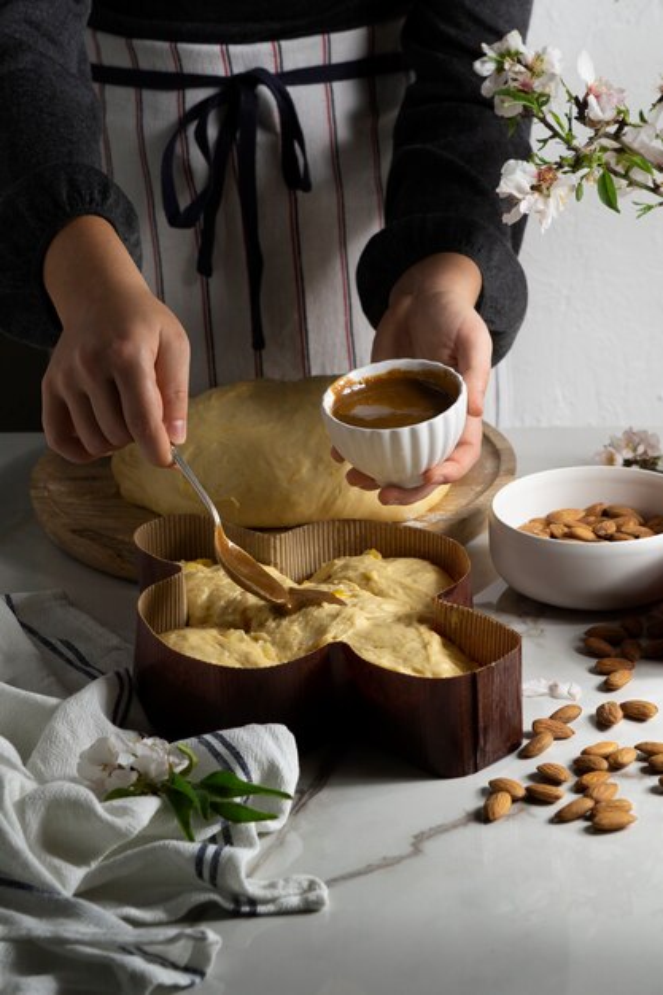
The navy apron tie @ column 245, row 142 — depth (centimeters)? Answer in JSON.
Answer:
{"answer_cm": 162.9}
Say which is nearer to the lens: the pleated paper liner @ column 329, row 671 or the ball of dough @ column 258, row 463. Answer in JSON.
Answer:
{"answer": "pleated paper liner"}
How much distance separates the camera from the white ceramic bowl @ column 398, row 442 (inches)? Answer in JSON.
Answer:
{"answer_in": 51.0}
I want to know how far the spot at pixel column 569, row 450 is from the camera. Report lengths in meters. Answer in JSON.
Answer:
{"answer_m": 1.608}
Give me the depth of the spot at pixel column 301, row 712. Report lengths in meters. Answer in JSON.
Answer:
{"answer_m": 1.212}
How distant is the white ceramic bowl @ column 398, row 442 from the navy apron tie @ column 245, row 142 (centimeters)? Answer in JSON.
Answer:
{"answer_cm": 42.8}
